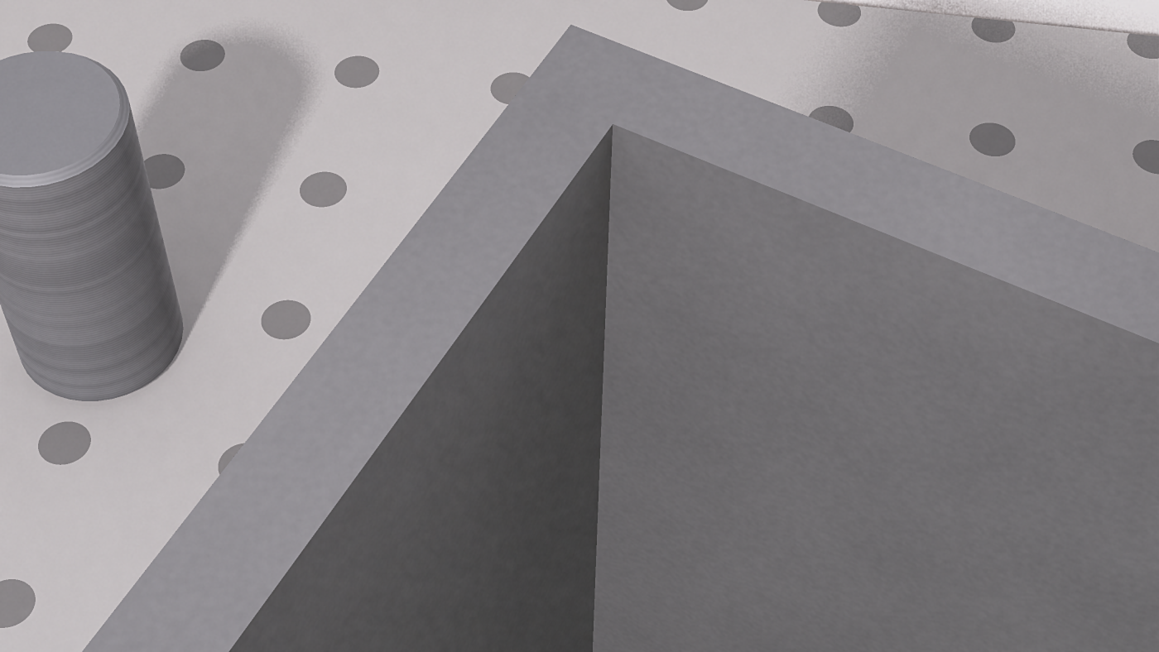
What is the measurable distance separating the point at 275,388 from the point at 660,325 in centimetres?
18.7

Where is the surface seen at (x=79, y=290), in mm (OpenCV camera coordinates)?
(-85, -6, 331)

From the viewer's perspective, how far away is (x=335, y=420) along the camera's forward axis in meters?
0.148

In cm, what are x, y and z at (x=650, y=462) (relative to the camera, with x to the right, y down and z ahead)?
(0.7, 1.4, 20.4)

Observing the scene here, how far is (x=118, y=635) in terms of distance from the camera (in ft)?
0.448

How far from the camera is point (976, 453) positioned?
6.89 inches

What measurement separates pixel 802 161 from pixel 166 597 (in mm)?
64

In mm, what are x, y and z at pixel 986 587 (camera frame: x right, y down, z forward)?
(40, 25, 190)

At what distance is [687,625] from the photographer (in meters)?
0.226

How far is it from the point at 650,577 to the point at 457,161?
18.6 centimetres

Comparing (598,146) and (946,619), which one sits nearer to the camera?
(598,146)

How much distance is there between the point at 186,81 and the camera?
0.407 metres

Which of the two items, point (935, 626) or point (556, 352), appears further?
point (935, 626)

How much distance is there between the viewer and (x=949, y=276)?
0.160 meters

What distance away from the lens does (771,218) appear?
0.543 feet

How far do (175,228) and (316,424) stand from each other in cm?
24.4

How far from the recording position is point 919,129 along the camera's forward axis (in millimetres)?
401

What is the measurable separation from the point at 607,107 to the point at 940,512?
51 mm

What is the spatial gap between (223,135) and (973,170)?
0.502ft

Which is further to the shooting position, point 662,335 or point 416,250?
point 662,335

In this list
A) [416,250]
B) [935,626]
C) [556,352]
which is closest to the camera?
[416,250]

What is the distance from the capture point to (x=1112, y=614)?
0.599 feet

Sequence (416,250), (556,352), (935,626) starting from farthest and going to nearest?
(935,626) > (556,352) > (416,250)
